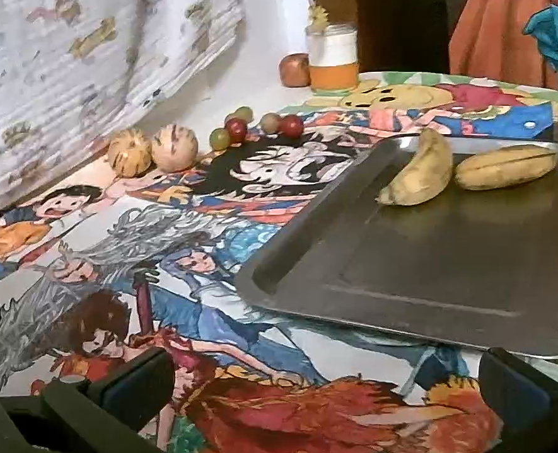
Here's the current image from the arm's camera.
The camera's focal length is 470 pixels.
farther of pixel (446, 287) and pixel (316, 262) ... Pixel (316, 262).
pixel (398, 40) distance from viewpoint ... 89.1 cm.
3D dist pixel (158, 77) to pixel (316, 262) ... 40.5 cm.
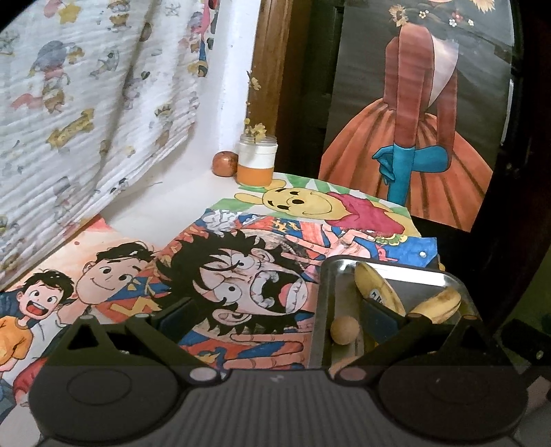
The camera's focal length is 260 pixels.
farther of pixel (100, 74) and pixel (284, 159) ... Pixel (284, 159).
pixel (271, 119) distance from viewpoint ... 55.2 cm.
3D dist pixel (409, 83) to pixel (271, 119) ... 44.6 cm.
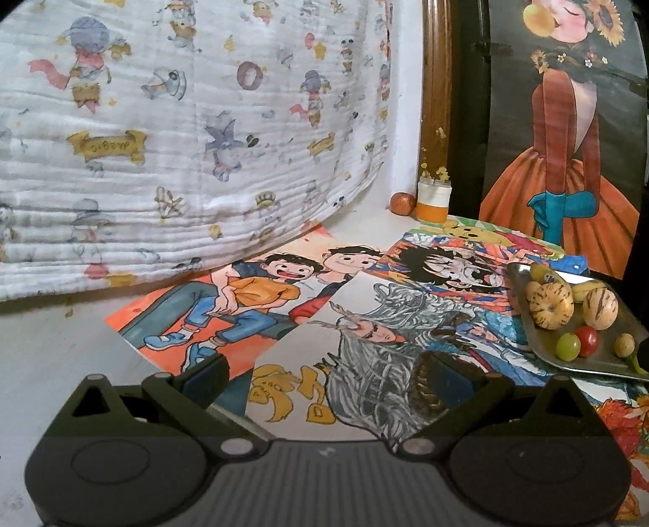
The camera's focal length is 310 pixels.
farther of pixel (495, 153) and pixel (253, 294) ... Pixel (495, 153).
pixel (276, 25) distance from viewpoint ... 28.7 cm.
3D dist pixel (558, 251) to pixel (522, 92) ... 52.8 cm.
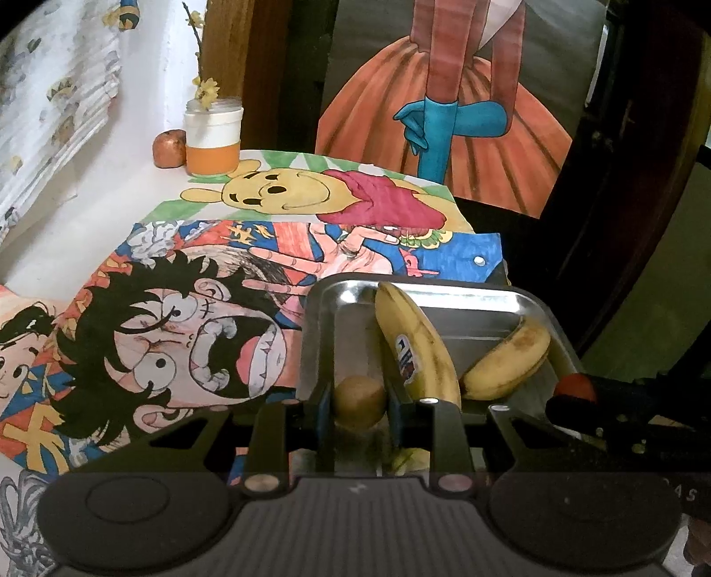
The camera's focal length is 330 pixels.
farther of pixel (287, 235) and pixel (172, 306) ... Pixel (287, 235).
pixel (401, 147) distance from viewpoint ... 65.9 cm.
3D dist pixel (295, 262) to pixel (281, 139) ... 52.4 cm.
